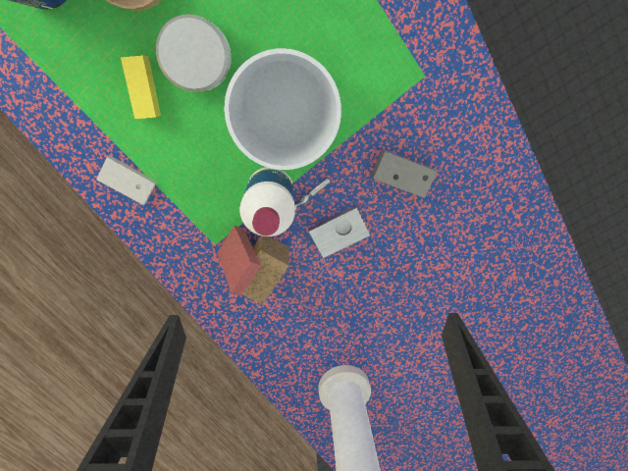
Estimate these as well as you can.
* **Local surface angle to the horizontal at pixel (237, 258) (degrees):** 68
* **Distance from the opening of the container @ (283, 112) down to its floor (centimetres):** 10
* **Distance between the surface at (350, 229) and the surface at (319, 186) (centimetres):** 8
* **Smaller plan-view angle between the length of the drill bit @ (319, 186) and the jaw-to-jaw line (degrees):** 39
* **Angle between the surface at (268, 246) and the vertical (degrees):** 0
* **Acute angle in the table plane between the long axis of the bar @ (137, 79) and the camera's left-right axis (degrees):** 85
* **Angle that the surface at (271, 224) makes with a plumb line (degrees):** 90
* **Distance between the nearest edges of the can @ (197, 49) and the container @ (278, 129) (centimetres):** 2
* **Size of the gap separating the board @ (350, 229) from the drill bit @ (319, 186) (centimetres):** 4
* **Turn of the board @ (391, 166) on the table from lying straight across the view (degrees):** 21
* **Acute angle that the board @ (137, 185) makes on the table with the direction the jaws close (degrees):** 33
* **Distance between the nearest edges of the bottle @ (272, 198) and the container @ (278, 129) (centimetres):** 2
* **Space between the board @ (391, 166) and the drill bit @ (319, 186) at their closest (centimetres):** 6
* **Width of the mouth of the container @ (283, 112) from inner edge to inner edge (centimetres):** 12
